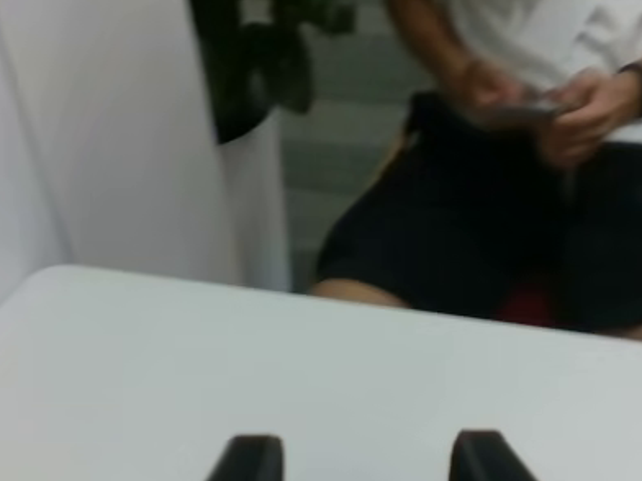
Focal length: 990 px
- the point at (20, 66) camera distance: 30.3 in.
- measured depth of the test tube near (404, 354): Test tube not visible.
- the point at (189, 121) depth estimate: 44.5 in.
- person pixel: (562, 110)
